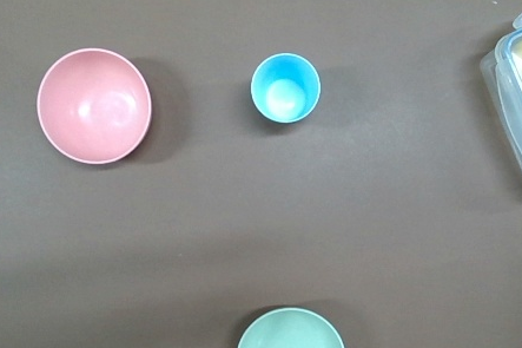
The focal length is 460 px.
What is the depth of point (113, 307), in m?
0.602
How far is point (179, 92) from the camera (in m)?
0.582
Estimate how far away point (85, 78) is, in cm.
56.2
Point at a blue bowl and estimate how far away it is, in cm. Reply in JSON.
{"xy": [286, 87], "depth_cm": 57.2}
